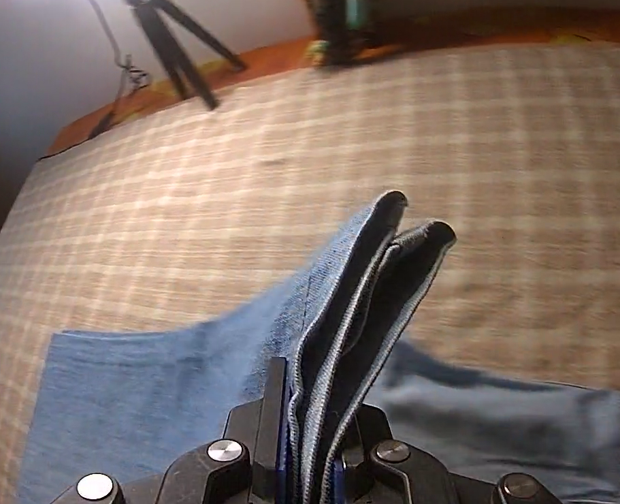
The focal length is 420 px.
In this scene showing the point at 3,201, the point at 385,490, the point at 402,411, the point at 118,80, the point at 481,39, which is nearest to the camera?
the point at 385,490

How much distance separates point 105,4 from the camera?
15.32 inches

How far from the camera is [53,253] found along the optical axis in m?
0.47

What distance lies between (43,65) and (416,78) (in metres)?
0.55

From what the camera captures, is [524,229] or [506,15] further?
[506,15]

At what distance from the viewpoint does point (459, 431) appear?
0.20 meters

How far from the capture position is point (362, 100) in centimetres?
35.6

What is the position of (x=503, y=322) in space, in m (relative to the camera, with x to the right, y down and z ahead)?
(0.112, 0.041, 0.225)

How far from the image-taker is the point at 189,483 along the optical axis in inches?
2.65

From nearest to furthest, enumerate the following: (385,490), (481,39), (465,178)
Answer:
1. (385,490)
2. (465,178)
3. (481,39)

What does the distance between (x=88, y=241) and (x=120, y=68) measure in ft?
0.83

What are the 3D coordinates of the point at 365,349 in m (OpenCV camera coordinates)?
(0.014, 0.025, 0.107)

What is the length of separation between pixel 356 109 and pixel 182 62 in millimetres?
211

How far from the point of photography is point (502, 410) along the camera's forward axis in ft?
0.62

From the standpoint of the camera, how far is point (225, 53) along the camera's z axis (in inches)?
18.40

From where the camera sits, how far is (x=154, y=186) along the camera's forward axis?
1.393 ft

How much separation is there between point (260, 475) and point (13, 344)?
1.684ft

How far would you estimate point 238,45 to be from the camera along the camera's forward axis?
0.48m

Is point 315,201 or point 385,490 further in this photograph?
point 315,201

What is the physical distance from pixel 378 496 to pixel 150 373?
280 mm

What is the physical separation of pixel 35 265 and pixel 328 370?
0.54 meters

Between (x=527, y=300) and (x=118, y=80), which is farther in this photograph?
(x=118, y=80)

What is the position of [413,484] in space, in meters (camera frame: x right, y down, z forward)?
(0.019, 0.043, 0.068)
